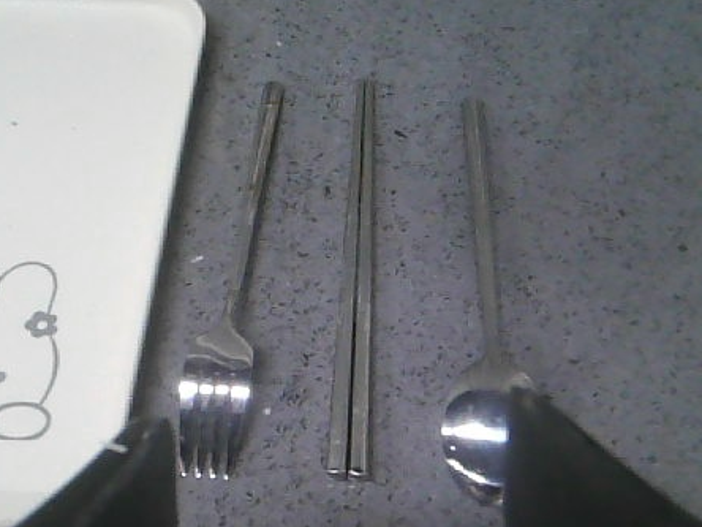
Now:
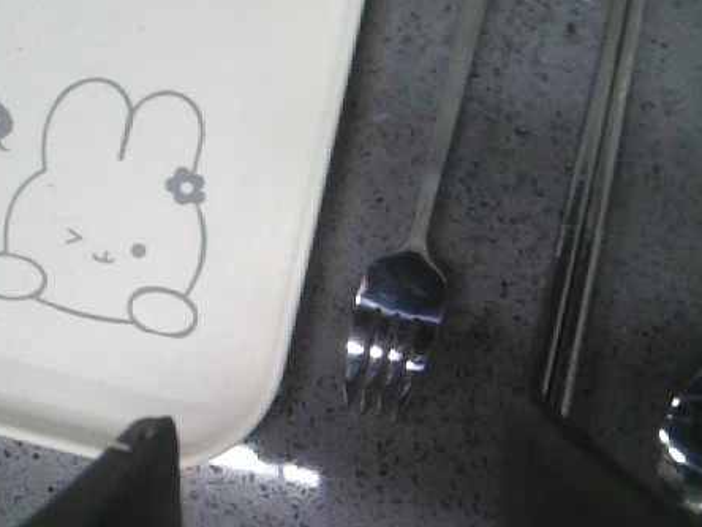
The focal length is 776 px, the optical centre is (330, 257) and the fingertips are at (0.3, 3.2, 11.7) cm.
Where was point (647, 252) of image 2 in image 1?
[408, 317]
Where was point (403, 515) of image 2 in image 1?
out of view
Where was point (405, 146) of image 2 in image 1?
[217, 275]
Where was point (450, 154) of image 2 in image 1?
[249, 269]
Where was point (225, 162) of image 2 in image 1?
[74, 302]
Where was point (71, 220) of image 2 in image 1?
out of view
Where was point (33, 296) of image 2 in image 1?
out of view
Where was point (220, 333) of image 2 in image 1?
[70, 429]
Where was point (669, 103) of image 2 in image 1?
[403, 224]
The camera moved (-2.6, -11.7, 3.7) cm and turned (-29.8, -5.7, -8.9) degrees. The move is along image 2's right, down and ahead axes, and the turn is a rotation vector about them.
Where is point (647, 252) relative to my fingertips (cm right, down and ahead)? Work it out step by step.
Match in image 1: (408, 317)
Lens distortion: small
Without the rotation = (408, 317) rotated by (29.8, 5.7, 8.9) degrees = (523, -92)
Shift in y = -92 - 252 = -344 px
Pixels from centre = -92 - 257 = -349 px
Depth = (focal length * move down - pixels from centre * move ahead) / shift = (776 * (-11.7) - (-349) * 3.7) / (-344) = (-9079.2 - (-1291.3)) / (-344) = -7787.9 / (-344) = 22.6 cm
Right of the camera = (x - centre x) * depth / focal length = (647 - 330) * 22.6 / 776 = 9.2 cm
Down from the camera = (y - centre y) * depth / focal length = (252 - 257) * 22.6 / 776 = -0.1 cm
From the fingertips = (right, down, depth) - fingertips = (9.2, -0.1, 22.6) - (0.3, 3.2, 11.7) = (8.9, -3.3, 10.9) cm
If I closed now, would that point be between the fingertips? no
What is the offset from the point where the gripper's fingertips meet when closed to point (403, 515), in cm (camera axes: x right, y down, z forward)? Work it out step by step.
Match in image 1: out of view, so can't triangulate
Estimated depth ~ 22.4 cm
Right of the camera = (x - centre x) * depth / focal length = (403 - 330) * 22.4 / 776 = 2.1 cm
Down from the camera = (y - centre y) * depth / focal length = (515 - 257) * 22.4 / 776 = 7.4 cm
From the fingertips = (right, down, depth) - fingertips = (2.1, 7.4, 22.4) - (0.3, 3.2, 11.7) = (1.8, 4.2, 10.7) cm
If I closed now, would that point be between the fingertips? no
